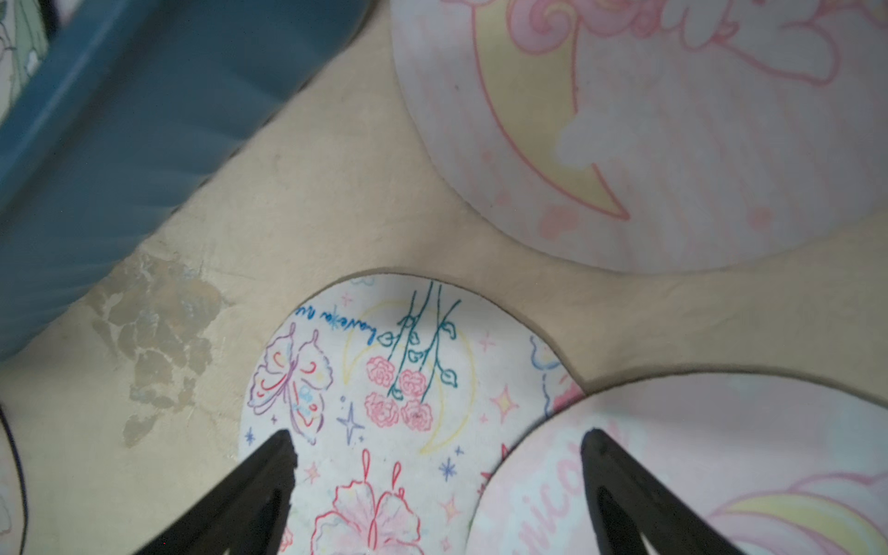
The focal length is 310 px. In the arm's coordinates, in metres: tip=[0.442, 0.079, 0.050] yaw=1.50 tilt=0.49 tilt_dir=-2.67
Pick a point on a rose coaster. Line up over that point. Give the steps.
Rose coaster: at (405, 380)
Spot straight below the gripper: (460, 406)
Gap right in the picture ≈ -0.024 m
Gap up in the picture ≈ 0.008 m
Picture right, in the arm's axes = (cos(yaw), sin(yaw)) = (cos(1.50), sin(1.50)) = (0.071, 0.997)
Picture up, in the arm's axes = (-sin(yaw), cos(yaw)) = (-0.997, 0.071)
Move = gap right × picture right + gap up × picture up = -0.024 × (0.071, 0.997) + 0.008 × (-0.997, 0.071) = (-0.010, -0.023) m
Target = tip + move = (0.442, 0.079) + (-0.010, -0.023) = (0.432, 0.056) m
Length of the move = √((-0.010)² + (-0.023)²) = 0.025 m
Lined up already (within 0.02 m)? 0.025 ≥ 0.02, so no
